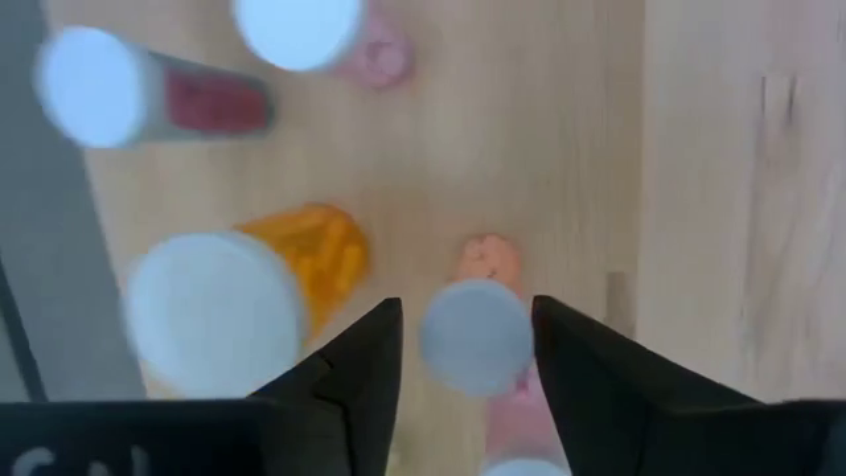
How far apart sideways are the gripper tips and the small pink bottle at pixel 336,37, and in what direction? -> 28 millimetres to the left or so.
What is the lateral distance, with direction, from the gripper tips to the white cap at pixel 216,310? -> Probably 58 millimetres to the left.
